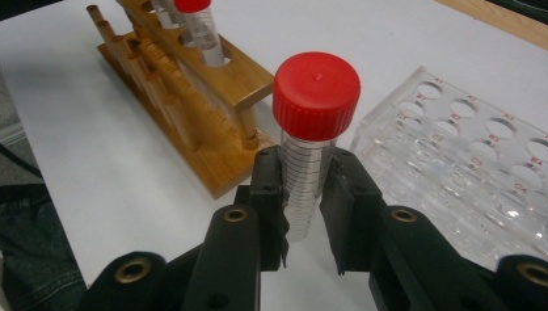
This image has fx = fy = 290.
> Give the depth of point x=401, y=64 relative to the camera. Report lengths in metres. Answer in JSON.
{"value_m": 0.317}
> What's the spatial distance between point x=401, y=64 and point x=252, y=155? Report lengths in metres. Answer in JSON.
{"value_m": 0.207}
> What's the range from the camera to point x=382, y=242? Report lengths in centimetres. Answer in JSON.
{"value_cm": 6.9}
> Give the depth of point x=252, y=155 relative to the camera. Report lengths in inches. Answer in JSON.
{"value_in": 9.2}
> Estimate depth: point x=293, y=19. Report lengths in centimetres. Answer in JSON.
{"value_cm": 37.2}
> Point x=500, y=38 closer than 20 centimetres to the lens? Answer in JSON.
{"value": false}
